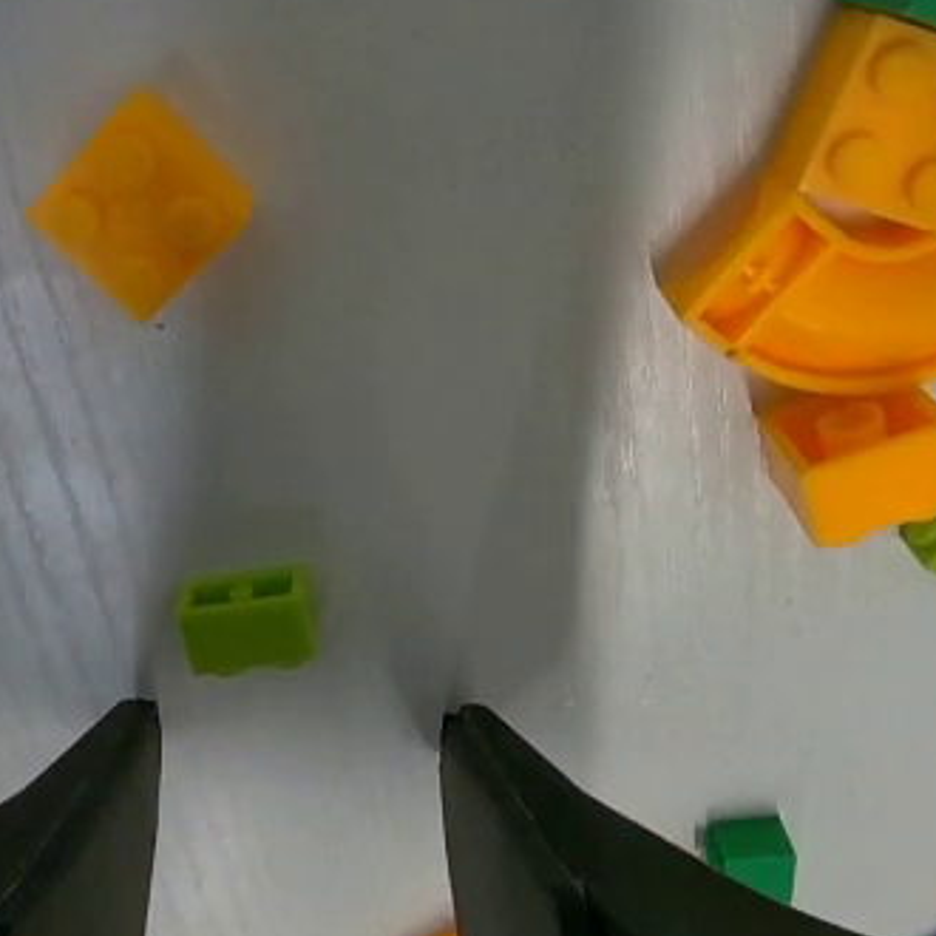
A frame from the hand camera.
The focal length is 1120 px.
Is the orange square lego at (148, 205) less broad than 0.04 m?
yes
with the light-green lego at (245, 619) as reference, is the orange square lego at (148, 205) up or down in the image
up
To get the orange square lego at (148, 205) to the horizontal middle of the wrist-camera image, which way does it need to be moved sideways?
right
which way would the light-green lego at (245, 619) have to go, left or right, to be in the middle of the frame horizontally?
right
